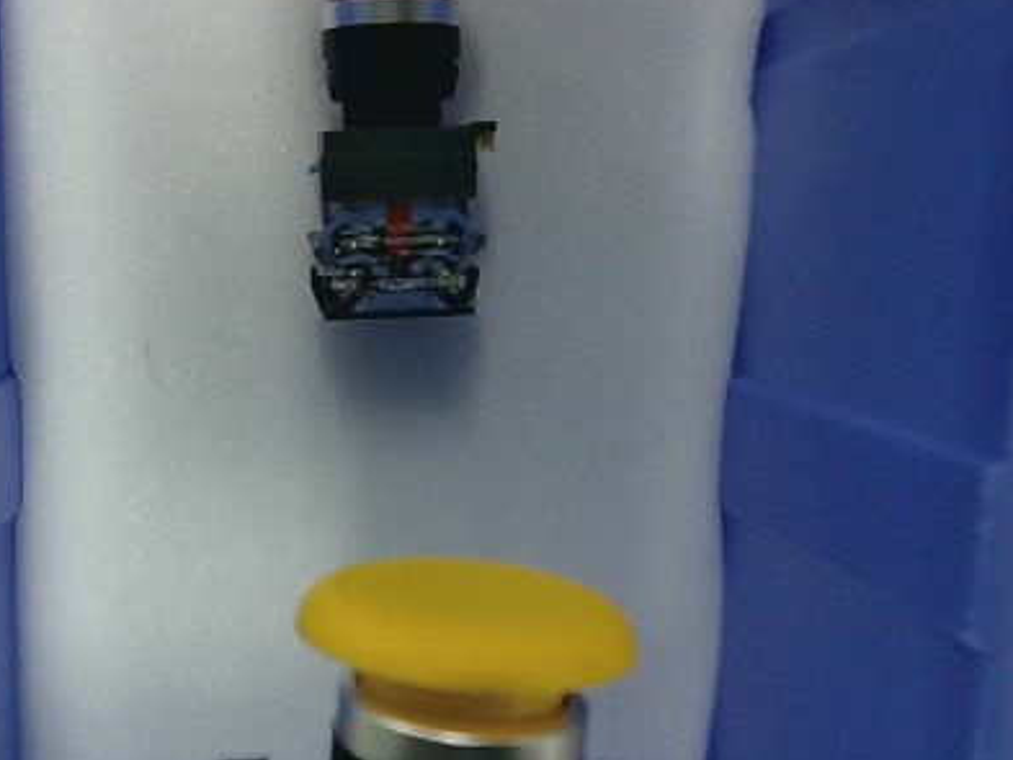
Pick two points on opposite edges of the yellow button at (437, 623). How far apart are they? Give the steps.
True size ≈ 4.5 cm
Edge pixels: (303, 610), (636, 644)
Apparent size = √((636 - 303)² + (644 - 610)²) = 335 px
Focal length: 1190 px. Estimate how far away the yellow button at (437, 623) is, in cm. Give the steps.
Distance = focal length × true size / apparent size = 1190 × 4.5 / 335 = 16.0 cm
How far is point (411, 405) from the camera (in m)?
0.29
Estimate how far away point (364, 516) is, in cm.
29.3
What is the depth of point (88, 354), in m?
0.28
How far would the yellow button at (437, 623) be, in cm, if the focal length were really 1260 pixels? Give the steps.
Distance = focal length × true size / apparent size = 1260 × 4.5 / 335 = 16.9 cm
